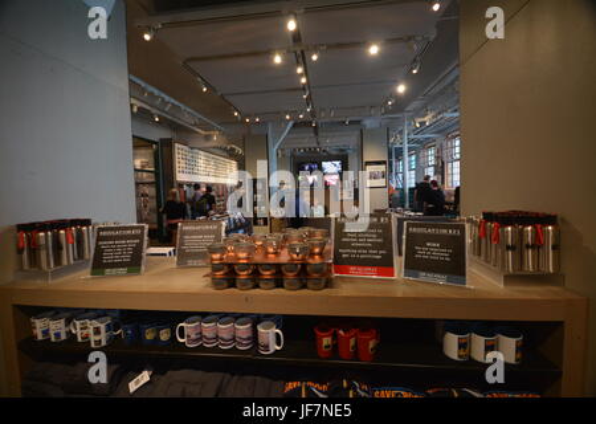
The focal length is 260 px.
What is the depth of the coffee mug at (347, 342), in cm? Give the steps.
Edges: (346, 328), (345, 360)
Actual size ≈ 15.1 cm
Size in pixels = √((346 − 345)² + (360 − 328)²) = 32 px
Depth = focal length × actual size ÷ size in pixels = 260 × 15.1 ÷ 32 = 122.7 cm
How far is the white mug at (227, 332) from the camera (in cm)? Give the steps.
Edges: (225, 316), (227, 349)
Actual size ≈ 16.5 cm
Size in pixels = √((227 − 225)² + (349 − 316)²) = 33 px
Depth = focal length × actual size ÷ size in pixels = 260 × 16.5 ÷ 33 = 130.0 cm
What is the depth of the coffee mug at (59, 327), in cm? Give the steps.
Edges: (58, 313), (58, 342)
Actual size ≈ 15.6 cm
Size in pixels = 342 − 313 = 29 px
Depth = focal length × actual size ÷ size in pixels = 260 × 15.6 ÷ 29 = 139.9 cm
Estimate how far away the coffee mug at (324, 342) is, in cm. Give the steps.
Edges: (324, 327), (324, 358)
Actual size ≈ 14.9 cm
Size in pixels = 358 − 327 = 31 px
Depth = focal length × actual size ÷ size in pixels = 260 × 14.9 ÷ 31 = 125.0 cm
